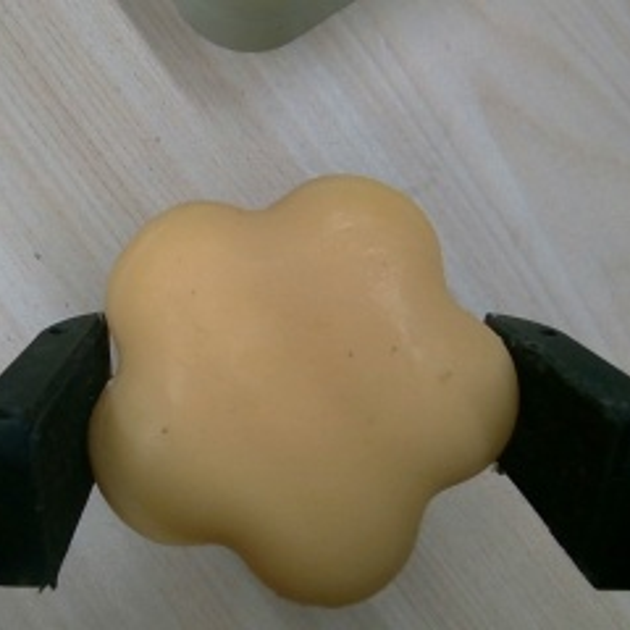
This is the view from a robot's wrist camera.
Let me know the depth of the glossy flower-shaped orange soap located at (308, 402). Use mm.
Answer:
74
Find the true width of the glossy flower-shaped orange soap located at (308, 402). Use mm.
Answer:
58
